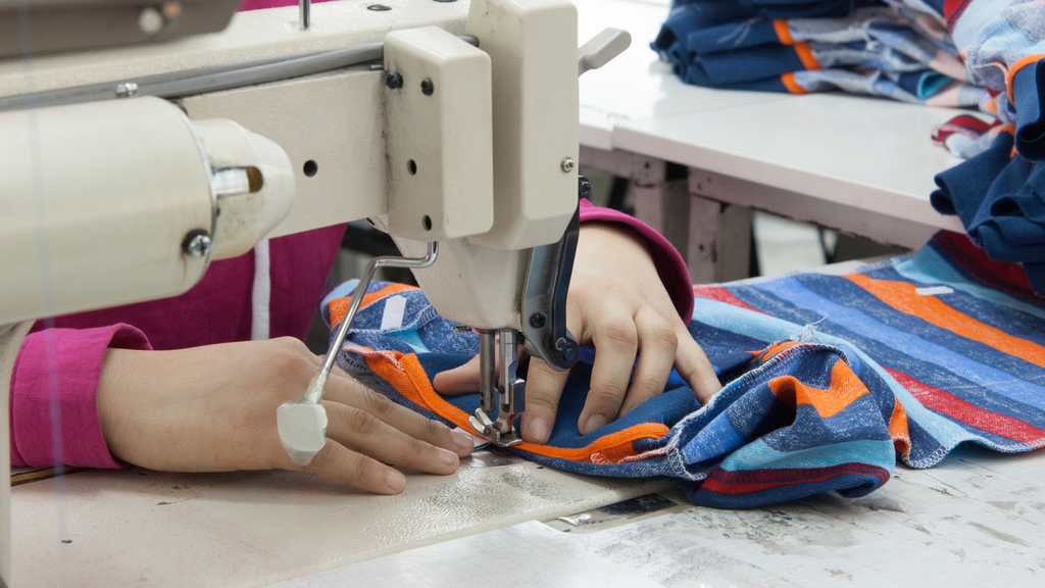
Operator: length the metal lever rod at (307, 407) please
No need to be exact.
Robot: Around 12 centimeters
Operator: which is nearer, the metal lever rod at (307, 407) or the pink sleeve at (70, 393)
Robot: The metal lever rod
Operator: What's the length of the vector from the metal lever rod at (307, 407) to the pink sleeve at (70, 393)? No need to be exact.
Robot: Around 20 centimeters
